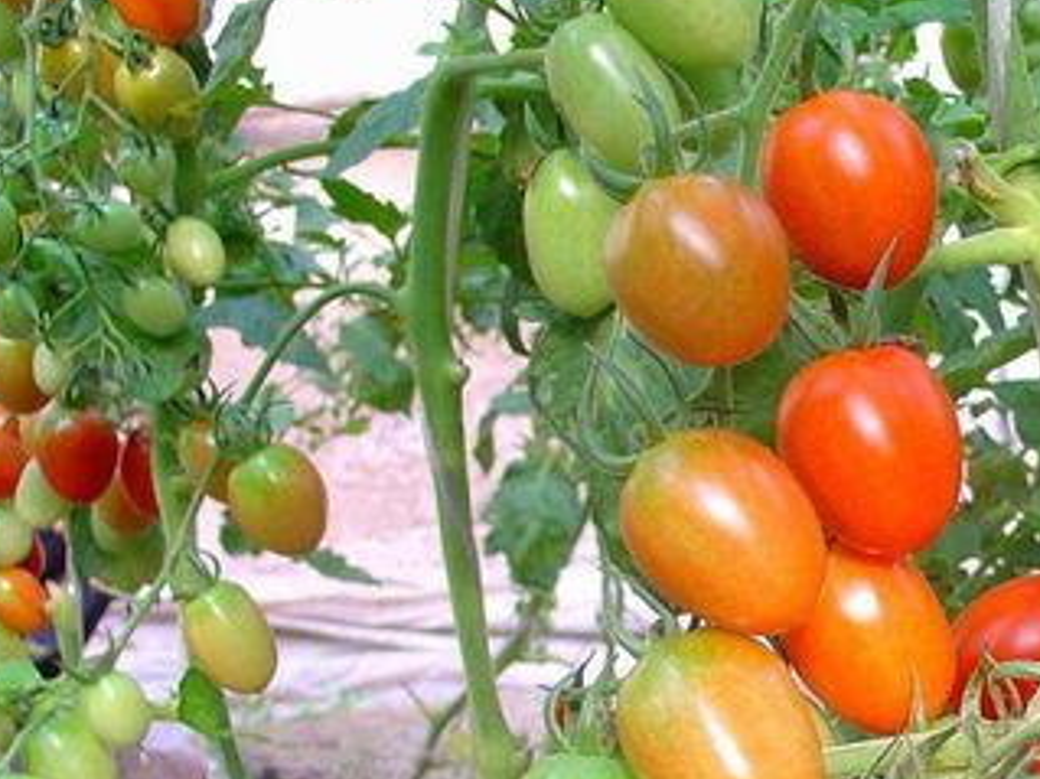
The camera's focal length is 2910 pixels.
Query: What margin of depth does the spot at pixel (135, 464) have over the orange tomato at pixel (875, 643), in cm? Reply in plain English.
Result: The difference in camera distance, the spot at pixel (135, 464) minus the orange tomato at pixel (875, 643), is 29.5 cm.
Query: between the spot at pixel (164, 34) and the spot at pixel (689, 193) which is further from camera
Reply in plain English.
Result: Of the spot at pixel (164, 34) and the spot at pixel (689, 193), the one farther from the camera is the spot at pixel (164, 34).
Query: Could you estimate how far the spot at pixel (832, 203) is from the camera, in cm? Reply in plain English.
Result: The camera depth at the spot at pixel (832, 203) is 46.4 cm.
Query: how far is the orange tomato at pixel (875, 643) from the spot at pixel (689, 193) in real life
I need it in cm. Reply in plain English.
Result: The 3D distance between the spot at pixel (689, 193) and the orange tomato at pixel (875, 643) comes to 7.8 cm.
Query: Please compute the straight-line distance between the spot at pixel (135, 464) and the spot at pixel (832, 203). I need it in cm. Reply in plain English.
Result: The real-world distance between the spot at pixel (135, 464) and the spot at pixel (832, 203) is approximately 34.4 cm.
